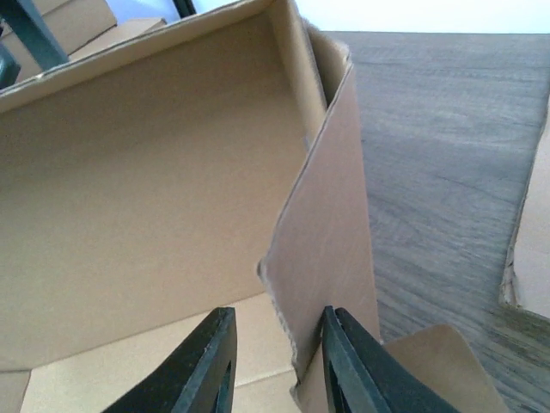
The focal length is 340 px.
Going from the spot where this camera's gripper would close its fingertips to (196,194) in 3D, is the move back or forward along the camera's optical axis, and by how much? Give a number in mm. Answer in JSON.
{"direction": "forward", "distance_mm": 76}

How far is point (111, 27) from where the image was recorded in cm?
51.0

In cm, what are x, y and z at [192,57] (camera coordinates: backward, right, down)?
(-12.5, -3.0, -5.6)

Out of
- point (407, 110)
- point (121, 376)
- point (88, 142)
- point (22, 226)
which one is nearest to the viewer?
point (88, 142)

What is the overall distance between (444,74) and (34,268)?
424mm

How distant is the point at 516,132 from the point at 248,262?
0.865 ft

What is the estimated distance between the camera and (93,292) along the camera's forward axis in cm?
20.4

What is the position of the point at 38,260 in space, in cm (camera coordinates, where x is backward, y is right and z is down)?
(-17.7, -12.6, 2.9)

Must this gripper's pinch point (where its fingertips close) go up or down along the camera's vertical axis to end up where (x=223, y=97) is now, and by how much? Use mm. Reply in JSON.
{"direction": "up", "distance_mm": 80}

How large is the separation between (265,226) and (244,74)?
88mm

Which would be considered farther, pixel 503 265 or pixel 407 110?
pixel 407 110

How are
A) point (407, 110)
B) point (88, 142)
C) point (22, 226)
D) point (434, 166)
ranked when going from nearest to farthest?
point (88, 142) < point (22, 226) < point (434, 166) < point (407, 110)

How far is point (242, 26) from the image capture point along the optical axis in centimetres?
11.9

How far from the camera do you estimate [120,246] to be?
18.4cm

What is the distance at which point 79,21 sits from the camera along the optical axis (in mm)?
475

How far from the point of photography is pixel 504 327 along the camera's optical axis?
196 millimetres

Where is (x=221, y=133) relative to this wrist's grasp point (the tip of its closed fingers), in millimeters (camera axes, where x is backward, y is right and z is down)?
(-56, -25, -67)

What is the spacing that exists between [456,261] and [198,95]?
7.91 inches

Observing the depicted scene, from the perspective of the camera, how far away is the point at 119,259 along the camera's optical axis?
190 millimetres

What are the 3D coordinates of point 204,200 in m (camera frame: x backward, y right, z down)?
(-0.174, -0.035, -0.003)

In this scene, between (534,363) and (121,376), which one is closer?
(534,363)

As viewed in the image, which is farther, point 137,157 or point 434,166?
point 434,166

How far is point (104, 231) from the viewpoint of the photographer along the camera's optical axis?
0.571ft

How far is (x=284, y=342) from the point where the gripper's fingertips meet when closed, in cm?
14.0

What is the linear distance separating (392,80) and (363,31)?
0.160 metres

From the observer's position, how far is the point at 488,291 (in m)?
0.212

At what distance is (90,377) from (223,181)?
19.1 centimetres
